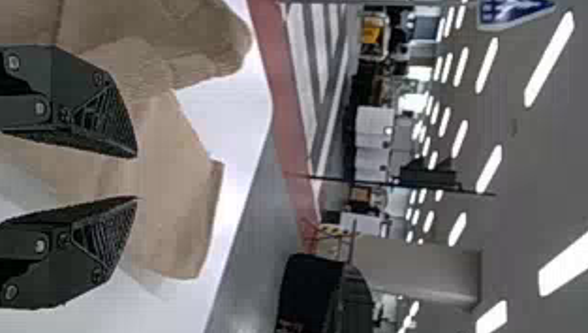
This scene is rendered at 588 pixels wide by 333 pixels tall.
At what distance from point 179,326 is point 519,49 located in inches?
241.27

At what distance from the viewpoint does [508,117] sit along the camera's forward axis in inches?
219.36

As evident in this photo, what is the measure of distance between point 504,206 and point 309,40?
3220 mm

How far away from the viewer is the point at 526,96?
4978mm

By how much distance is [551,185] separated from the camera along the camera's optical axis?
4075mm

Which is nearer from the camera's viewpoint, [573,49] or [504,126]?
[573,49]

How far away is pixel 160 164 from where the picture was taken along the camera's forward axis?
16.83 inches

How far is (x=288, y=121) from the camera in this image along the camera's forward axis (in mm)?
4504

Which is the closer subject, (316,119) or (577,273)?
(577,273)

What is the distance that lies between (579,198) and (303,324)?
9.537 ft

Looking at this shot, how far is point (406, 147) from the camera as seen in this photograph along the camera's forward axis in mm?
10369

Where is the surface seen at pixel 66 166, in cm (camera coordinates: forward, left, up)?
(30.6, 17.6, 0.0)

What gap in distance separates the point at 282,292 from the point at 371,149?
196.84 inches

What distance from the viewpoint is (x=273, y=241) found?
4557 mm

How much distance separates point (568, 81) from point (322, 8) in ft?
9.988

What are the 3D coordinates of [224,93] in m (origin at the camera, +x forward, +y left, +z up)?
(0.594, 0.102, 0.107)

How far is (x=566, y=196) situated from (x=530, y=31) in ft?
8.227

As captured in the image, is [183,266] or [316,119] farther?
[316,119]

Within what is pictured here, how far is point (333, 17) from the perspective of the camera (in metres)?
6.493

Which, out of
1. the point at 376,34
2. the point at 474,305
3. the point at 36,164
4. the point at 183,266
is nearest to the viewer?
the point at 36,164

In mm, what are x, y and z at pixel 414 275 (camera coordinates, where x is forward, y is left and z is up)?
(6009, -1755, -1604)

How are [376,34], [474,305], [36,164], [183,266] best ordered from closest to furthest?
[36,164] < [183,266] < [474,305] < [376,34]

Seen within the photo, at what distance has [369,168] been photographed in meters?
9.096
